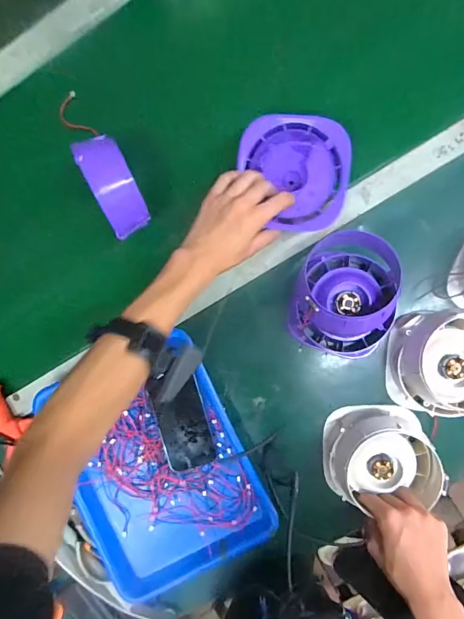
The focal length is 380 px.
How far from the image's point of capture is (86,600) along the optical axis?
1.827ft

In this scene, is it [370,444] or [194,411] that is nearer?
[370,444]

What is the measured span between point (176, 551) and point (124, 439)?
0.184m

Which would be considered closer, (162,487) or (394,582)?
(394,582)

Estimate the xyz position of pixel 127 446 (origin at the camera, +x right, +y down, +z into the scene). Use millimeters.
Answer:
(-153, 203, 556)

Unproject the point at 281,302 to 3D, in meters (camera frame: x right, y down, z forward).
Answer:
(0.073, -0.008, 0.566)

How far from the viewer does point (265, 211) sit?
0.458m

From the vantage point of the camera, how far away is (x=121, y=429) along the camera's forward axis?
55.4 cm

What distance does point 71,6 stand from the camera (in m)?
0.593

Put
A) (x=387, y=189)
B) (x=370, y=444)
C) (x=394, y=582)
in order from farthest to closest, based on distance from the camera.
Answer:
1. (x=387, y=189)
2. (x=370, y=444)
3. (x=394, y=582)

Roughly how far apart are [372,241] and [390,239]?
0.079 m

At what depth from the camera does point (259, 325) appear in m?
0.568

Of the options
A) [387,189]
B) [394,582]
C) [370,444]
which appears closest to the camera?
[394,582]

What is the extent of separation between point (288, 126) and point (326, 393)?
0.359 meters

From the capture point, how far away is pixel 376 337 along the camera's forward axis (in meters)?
0.489

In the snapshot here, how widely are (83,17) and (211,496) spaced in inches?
28.19

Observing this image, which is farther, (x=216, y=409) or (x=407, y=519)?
(x=216, y=409)

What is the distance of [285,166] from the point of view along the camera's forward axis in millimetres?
522

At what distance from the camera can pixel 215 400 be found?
1.781ft

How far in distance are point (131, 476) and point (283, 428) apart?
0.235m

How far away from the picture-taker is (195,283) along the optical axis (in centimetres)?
43.5

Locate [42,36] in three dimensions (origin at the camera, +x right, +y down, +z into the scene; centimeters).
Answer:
(-27.0, -38.6, 60.1)

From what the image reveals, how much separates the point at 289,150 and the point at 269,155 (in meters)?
0.026
